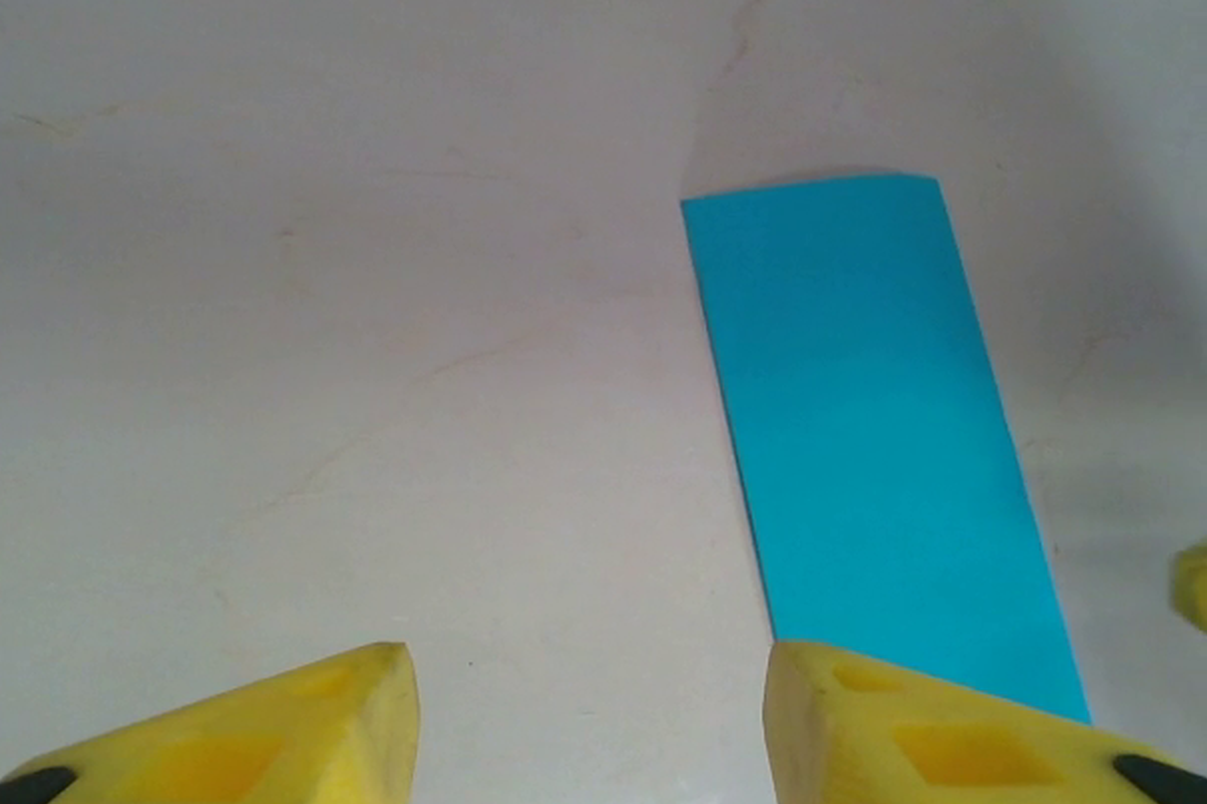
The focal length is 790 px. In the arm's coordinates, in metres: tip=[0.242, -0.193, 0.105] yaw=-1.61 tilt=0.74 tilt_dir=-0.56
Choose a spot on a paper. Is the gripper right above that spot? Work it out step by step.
Paper: pixel (866, 431)
Going straight down, the gripper lands at: (420, 613)
Offset right in the image ≈ 0.130 m
Offset up in the image ≈ 0.045 m
Image right, in the arm's axes = (cos(yaw), sin(yaw)) = (cos(-1.61), sin(-1.61)) = (-0.039, -0.999)
Image up, in the arm's axes = (-sin(yaw), cos(yaw)) = (0.999, -0.039)
Move = offset right × image right + offset up × image up = 0.130 × (-0.039, -0.999) + 0.045 × (0.999, -0.039) = (0.040, -0.132) m
Goal = tip + move = (0.242, -0.193) + (0.040, -0.132) = (0.282, -0.325) m
Distance to move = √(0.040² + (-0.132)²) = 0.138 m
Lined up (within 0.02 m)? 0.138 ≥ 0.02, so no
